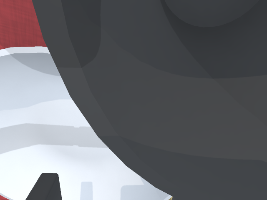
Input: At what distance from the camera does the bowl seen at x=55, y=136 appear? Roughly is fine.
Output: 17cm.
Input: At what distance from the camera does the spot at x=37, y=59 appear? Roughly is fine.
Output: 11cm.
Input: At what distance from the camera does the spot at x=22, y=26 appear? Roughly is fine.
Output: 12cm.
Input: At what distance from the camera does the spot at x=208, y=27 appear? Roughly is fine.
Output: 11cm.
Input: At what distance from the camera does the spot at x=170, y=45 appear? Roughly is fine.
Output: 8cm.
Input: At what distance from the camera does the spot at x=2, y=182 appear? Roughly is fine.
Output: 17cm.
